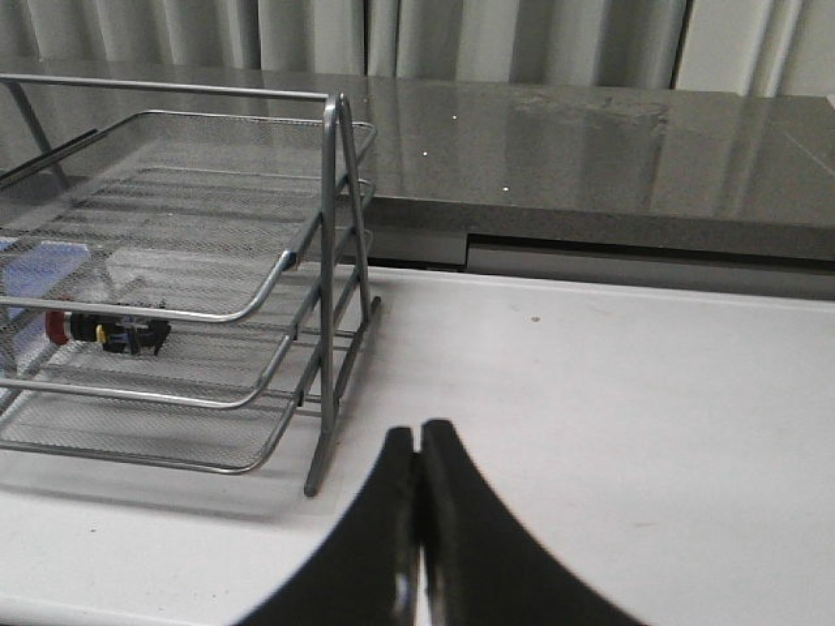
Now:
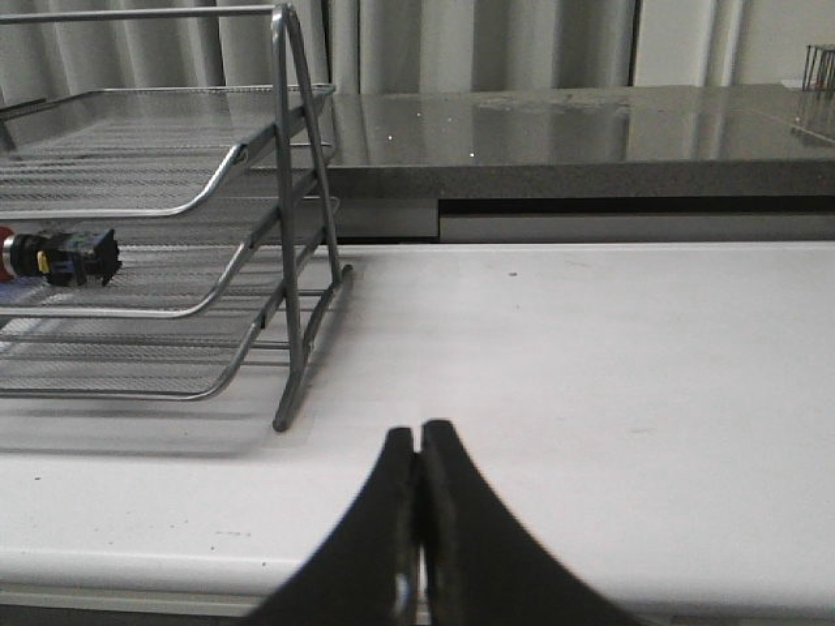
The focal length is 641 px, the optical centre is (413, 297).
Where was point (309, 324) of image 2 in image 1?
[340, 374]
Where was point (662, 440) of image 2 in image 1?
[661, 537]
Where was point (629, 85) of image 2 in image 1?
[672, 83]
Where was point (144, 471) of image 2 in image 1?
[187, 530]
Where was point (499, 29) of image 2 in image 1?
[542, 18]
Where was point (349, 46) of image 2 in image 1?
[387, 27]
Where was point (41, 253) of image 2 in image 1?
[99, 327]
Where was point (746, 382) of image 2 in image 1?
[747, 475]
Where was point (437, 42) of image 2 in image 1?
[478, 28]
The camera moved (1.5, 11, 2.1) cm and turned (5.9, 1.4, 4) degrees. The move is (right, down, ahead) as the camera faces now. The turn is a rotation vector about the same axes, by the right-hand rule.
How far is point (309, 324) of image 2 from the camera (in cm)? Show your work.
In image 1: (340, 374)
Lens distortion: small
Without the rotation = (340, 374) rotated by (-5.9, -1.4, -4) degrees = (331, 448)
Parallax in y = 448 - 324 = 124 px
Pixels from centre = 448 - 297 = 151 px
Depth = (focal length · move down - pixels from centre · move ahead) / parallax = (641 · 11 - 151 · 2.1) / 124 = (7051 - 317.1) / 124 = 6733.9 / 124 = 54.3 cm
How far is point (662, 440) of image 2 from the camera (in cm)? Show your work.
In image 1: (661, 537)
Lens distortion: small
Without the rotation = (661, 537) rotated by (-5.9, -1.4, -4) degrees = (673, 594)
Parallax in y = 594 - 440 = 154 px
Pixels from centre = 594 - 297 = 297 px
Depth = (focal length · move down - pixels from centre · move ahead) / parallax = (641 · 11 - 297 · 2.1) / 154 = (7051 - 623.7) / 154 = 6427.3 / 154 = 41.7 cm
